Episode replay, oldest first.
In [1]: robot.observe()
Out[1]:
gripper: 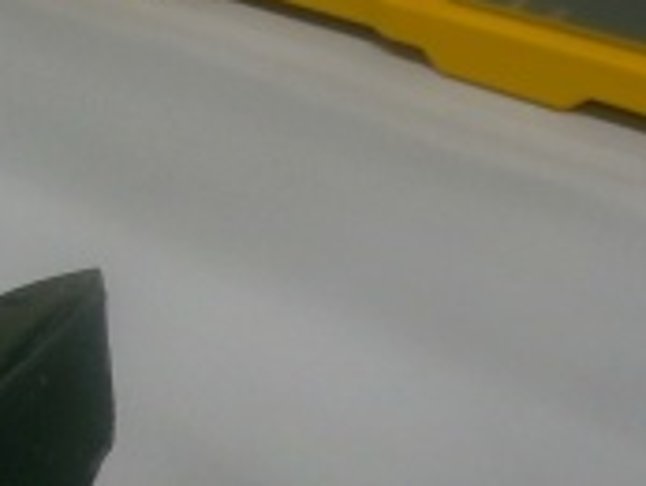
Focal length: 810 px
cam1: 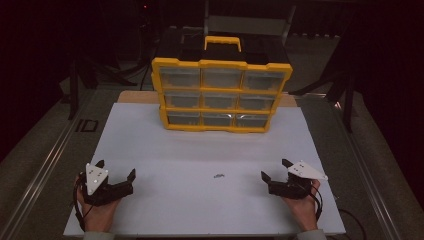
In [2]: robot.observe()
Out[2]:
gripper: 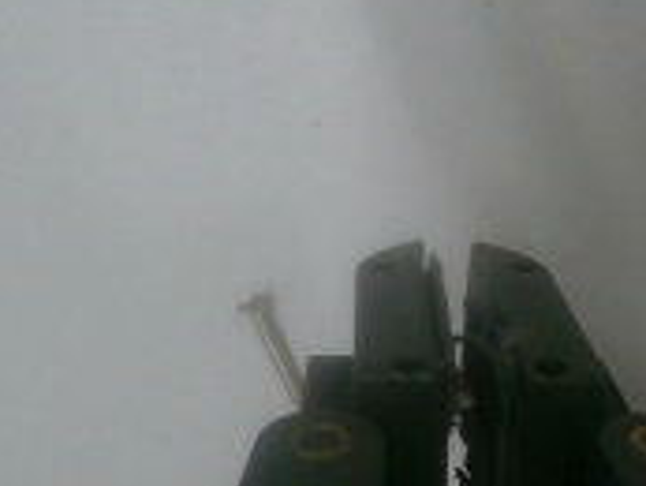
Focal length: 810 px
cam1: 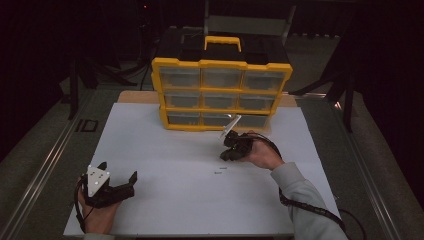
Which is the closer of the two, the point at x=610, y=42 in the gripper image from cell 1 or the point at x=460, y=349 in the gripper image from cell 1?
point at x=460, y=349 in the gripper image from cell 1

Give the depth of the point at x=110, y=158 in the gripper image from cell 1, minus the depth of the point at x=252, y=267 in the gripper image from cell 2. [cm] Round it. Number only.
11

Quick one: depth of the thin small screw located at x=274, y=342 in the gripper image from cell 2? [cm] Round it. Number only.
16

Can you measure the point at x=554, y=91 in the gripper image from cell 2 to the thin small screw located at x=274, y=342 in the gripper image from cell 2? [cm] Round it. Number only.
8

